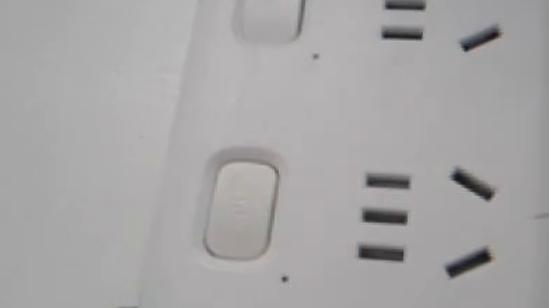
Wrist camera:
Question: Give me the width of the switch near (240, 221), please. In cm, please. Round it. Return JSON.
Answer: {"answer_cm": 1}

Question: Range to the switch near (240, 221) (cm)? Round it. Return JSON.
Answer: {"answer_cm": 12}

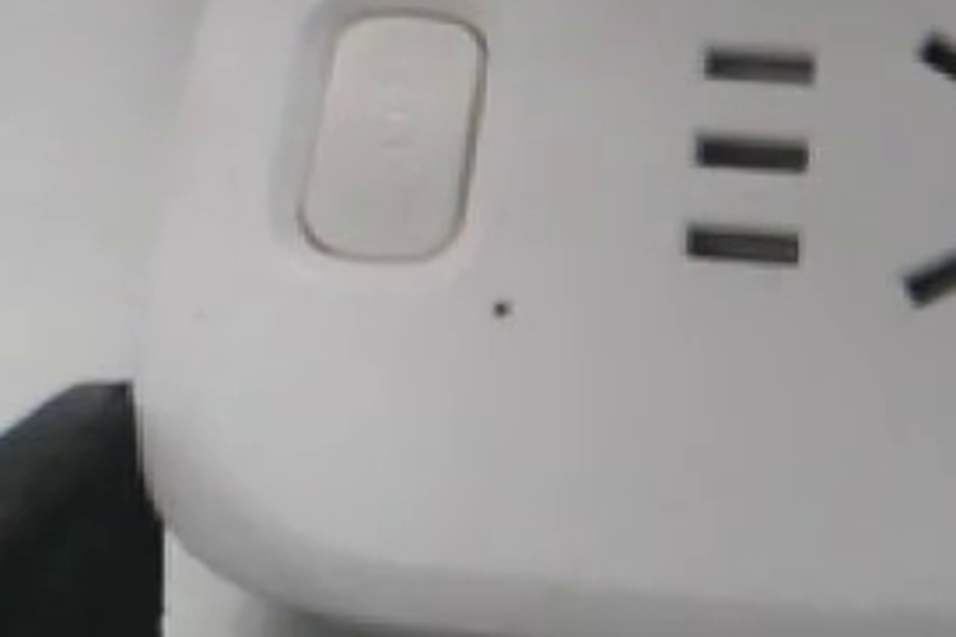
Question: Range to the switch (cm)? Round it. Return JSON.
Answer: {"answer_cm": 12}

